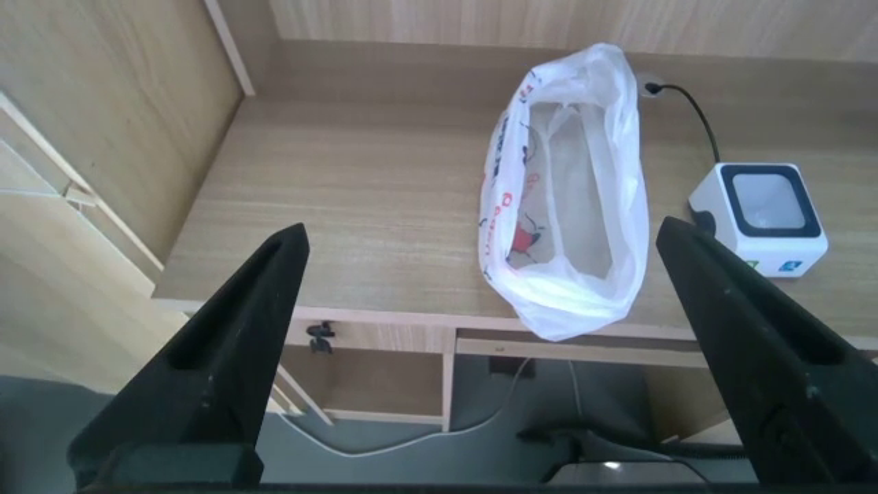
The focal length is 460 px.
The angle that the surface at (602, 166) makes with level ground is 80°.
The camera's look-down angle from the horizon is 55°.
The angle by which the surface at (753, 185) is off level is 9°.
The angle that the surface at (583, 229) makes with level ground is 7°.
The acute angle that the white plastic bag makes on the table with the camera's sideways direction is 82°.
